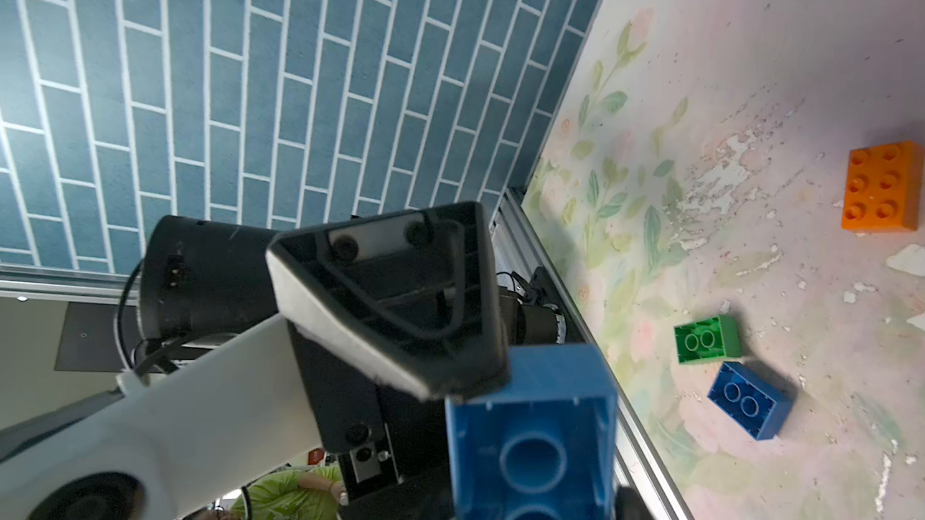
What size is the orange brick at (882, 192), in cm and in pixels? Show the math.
Real size ≈ 5.1 cm
Edge pixels: (879, 232), (887, 143)
Size in the image = √((887 − 879)² + (232 − 143)²) = 89 px
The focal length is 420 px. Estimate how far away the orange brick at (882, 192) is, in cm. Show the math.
Depth = focal length × real size / size in the image = 420 × 5.1 / 89 = 24.1 cm
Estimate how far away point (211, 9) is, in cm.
50.2
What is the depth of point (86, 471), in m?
0.099
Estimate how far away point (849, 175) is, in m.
0.271
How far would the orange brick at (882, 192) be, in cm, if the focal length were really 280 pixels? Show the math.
Depth = focal length × real size / size in the image = 280 × 5.1 / 89 = 16.0 cm
